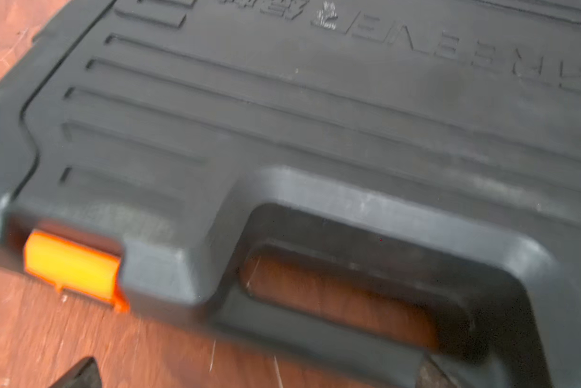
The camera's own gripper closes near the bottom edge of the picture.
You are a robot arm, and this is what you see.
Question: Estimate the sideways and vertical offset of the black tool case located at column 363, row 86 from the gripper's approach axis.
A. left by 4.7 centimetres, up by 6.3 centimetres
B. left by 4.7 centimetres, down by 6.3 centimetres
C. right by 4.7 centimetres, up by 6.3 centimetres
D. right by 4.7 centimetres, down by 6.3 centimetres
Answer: C

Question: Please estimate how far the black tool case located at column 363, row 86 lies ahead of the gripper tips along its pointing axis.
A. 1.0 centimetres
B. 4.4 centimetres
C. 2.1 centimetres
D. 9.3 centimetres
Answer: D

